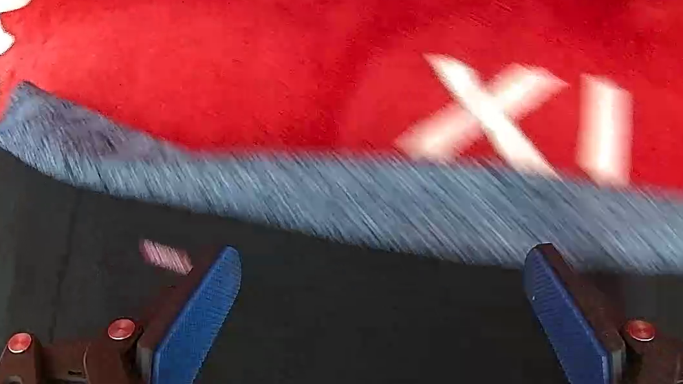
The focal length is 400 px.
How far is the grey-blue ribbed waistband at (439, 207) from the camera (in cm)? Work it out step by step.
Physical size ~ 3.5 cm
Edges: (433, 257), (446, 162)
Size in the image = sqrt((446 - 433)**2 + (257 - 162)**2) = 96 px
Distance = focal length * physical size / size in the image = 400 * 3.5 / 96 = 14.6 cm
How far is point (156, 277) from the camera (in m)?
0.132
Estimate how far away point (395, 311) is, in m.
0.131
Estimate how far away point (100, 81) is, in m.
0.189
